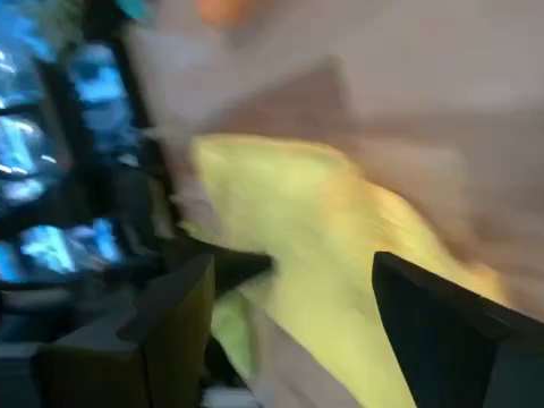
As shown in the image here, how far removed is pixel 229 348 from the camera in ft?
1.553

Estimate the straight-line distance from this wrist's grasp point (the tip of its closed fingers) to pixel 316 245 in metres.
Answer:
0.102

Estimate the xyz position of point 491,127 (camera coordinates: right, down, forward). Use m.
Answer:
(0.066, -0.023, 0.112)

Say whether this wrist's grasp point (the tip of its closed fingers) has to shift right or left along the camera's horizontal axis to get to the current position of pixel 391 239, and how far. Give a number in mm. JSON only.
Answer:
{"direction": "right", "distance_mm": 42}

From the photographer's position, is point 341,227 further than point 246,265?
No

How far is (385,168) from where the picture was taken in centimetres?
15.5

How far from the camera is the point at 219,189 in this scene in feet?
1.046

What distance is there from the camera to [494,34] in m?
0.102

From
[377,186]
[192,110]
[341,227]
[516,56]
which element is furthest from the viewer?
[192,110]

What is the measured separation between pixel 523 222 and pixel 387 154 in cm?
5.6

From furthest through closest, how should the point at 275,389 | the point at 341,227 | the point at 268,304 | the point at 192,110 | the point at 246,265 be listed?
the point at 275,389
the point at 192,110
the point at 268,304
the point at 246,265
the point at 341,227

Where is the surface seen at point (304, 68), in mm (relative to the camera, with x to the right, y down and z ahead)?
(16, -67, 182)

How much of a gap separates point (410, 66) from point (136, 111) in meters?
0.507

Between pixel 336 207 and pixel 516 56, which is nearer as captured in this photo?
pixel 516 56

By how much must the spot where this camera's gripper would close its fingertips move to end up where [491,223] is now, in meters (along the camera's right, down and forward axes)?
(0.064, -0.013, 0.012)

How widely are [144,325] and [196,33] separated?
0.903ft

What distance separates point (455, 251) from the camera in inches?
5.42

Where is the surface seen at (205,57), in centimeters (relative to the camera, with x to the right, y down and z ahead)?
(-5.2, -11.5, 28.7)

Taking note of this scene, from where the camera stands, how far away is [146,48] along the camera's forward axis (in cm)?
43.8

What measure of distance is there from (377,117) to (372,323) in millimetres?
105

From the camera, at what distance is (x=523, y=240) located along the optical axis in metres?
0.114

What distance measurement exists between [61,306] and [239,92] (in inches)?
7.39

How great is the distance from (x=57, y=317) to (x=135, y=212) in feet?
0.284

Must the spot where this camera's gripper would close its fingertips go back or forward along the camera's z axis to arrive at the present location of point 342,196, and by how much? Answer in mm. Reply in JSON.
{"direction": "forward", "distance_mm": 68}

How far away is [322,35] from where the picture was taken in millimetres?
163

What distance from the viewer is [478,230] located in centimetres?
12.6

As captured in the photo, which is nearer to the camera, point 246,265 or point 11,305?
point 11,305
